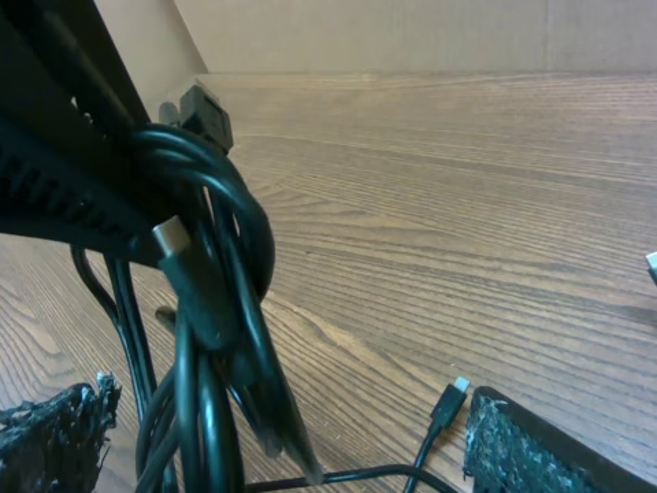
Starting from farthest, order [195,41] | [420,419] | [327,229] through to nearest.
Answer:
[195,41], [327,229], [420,419]

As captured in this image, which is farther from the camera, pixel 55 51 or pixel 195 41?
pixel 195 41

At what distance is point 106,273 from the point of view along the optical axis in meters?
0.51

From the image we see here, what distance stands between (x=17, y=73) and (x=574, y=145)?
42.8cm

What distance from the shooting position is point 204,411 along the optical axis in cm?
10.3

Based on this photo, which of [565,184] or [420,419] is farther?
[565,184]

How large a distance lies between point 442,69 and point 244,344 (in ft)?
1.81

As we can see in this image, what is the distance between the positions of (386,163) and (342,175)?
0.05 m

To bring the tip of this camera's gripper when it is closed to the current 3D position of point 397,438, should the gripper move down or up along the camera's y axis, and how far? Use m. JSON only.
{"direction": "down", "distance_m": 0.084}

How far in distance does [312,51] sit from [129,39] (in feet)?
1.37

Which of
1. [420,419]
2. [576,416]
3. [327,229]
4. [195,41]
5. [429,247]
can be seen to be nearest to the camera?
[576,416]

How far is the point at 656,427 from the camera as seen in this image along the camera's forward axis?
0.794ft

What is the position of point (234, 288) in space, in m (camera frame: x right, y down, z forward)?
(-0.024, 0.010, 0.110)

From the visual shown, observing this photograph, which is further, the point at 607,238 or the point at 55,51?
the point at 607,238

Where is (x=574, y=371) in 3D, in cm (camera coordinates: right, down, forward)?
(14.4, 7.4, 27.3)

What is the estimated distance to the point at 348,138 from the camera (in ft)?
1.77

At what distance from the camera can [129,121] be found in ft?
0.35

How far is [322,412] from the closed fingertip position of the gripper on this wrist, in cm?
22.4

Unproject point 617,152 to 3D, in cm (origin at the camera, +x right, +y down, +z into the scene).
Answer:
(23.7, -7.7, 38.4)

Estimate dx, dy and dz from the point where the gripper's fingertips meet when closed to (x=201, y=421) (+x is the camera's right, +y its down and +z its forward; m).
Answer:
(-0.022, 0.007, 0.008)

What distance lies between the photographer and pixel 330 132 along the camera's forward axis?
0.56 meters

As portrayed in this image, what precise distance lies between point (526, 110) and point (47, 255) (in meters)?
0.63

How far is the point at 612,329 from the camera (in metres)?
0.28

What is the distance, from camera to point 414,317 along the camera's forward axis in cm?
33.4

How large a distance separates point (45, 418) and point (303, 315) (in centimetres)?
30.3

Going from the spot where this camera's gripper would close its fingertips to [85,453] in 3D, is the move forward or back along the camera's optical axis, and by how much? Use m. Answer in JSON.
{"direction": "back", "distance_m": 0.017}

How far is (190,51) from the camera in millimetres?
917
